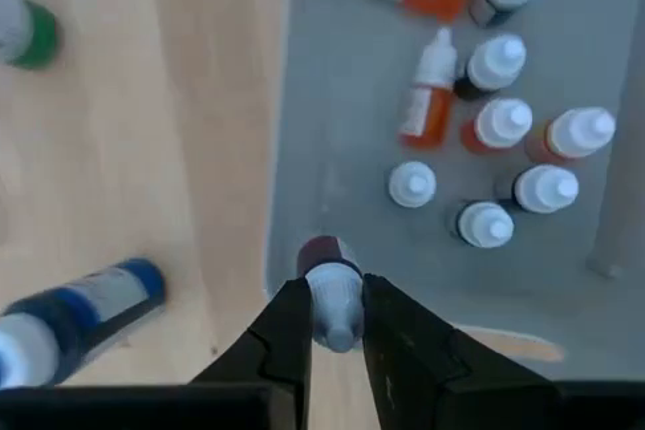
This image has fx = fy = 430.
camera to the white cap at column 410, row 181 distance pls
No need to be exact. Maybe 19cm.
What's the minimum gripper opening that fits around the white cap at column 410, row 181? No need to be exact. 2cm
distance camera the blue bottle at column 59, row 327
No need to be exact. 16cm, roughly.
